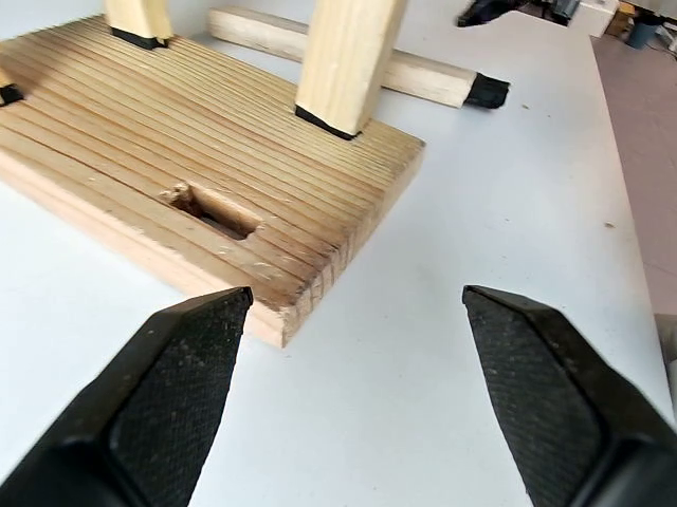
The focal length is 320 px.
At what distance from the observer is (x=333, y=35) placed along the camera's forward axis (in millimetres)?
162

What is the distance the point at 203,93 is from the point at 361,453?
0.684ft

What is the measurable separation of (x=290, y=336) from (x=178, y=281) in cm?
5.3

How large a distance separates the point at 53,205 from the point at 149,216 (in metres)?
0.055

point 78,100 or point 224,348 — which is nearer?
point 224,348

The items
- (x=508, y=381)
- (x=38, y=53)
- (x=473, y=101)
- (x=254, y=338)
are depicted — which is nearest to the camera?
(x=508, y=381)

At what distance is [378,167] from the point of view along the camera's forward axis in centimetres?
17.8

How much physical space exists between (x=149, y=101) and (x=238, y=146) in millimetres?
57

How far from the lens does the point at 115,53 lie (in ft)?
0.659

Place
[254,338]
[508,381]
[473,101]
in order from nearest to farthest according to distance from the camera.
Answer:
[508,381]
[254,338]
[473,101]

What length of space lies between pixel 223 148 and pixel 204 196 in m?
0.033

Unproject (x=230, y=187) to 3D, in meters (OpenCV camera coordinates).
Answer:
(-0.055, -0.041, 0.151)

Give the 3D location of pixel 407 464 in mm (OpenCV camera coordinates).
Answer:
(21, 66, 111)

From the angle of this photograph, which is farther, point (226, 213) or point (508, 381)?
point (226, 213)

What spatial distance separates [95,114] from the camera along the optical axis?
0.526 ft

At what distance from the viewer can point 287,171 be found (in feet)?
0.537

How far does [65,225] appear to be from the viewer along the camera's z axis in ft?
0.495

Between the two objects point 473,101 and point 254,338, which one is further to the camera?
point 473,101

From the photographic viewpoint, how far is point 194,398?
0.068m

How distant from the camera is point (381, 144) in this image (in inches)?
7.54

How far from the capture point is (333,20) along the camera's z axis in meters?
0.159

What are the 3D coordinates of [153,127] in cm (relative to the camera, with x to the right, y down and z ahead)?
(-9.8, -7.4, 16.3)

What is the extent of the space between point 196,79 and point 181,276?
0.141 m
